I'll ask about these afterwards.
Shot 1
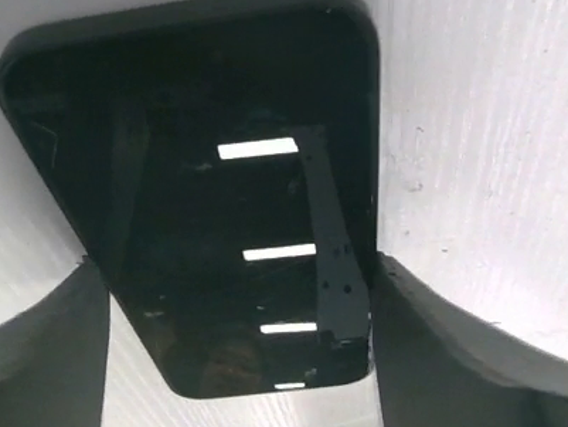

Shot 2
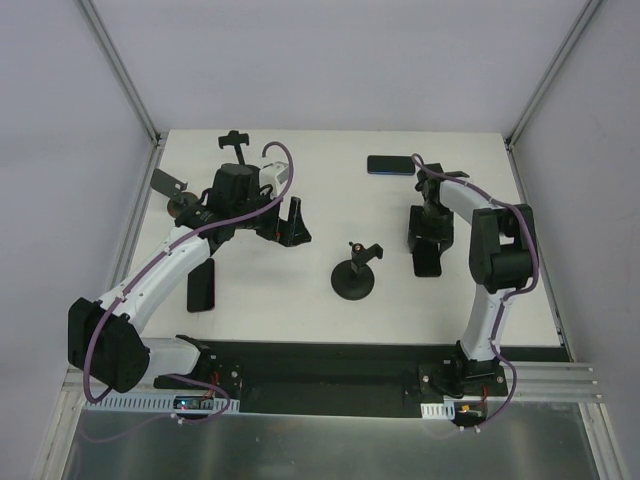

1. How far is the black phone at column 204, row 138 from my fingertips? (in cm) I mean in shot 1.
4.9 centimetres
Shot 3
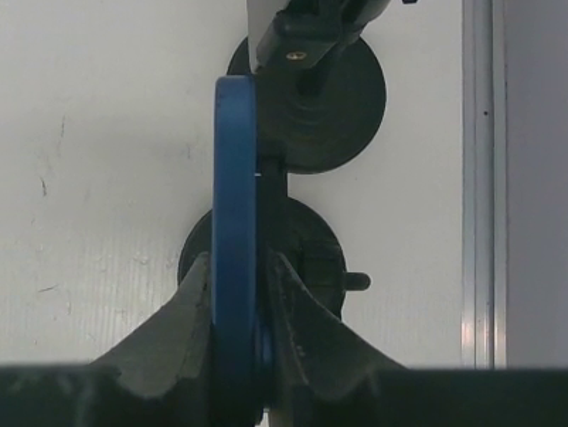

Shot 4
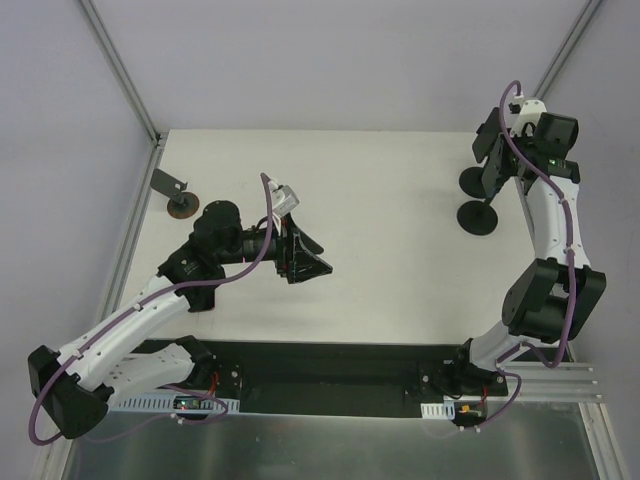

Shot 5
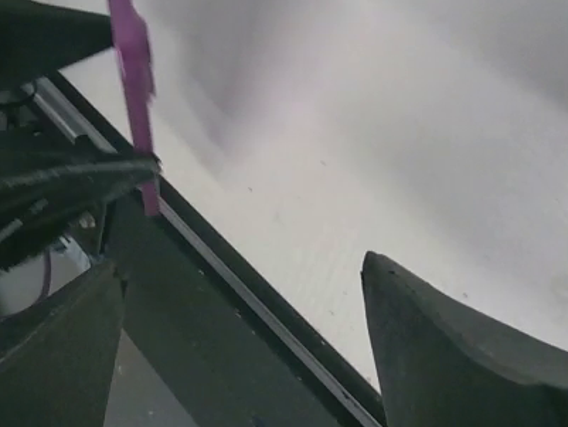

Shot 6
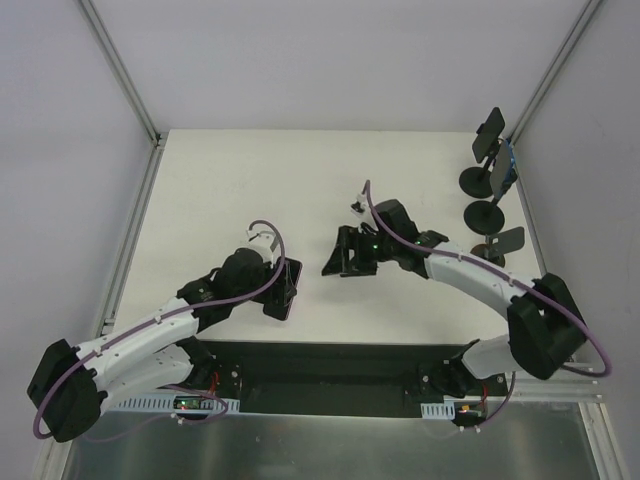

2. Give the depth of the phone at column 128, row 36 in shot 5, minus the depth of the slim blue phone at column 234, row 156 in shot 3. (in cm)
6.6 centimetres
